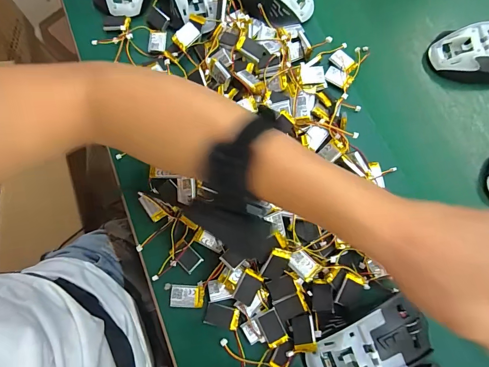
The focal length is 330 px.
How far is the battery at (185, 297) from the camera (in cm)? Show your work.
Opposite edges: (170, 296), (204, 296)
Actual size ≈ 3.3 cm
Apparent size = 204 - 170 = 34 px
Distance = focal length × actual size / apparent size = 330 × 3.3 / 34 = 32.0 cm
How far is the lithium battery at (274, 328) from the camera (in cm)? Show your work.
Opposite edges: (264, 313), (280, 344)
Actual size ≈ 3.3 cm
Apparent size = √((280 - 264)² + (344 - 313)²) = 35 px
Distance = focal length × actual size / apparent size = 330 × 3.3 / 35 = 31.1 cm
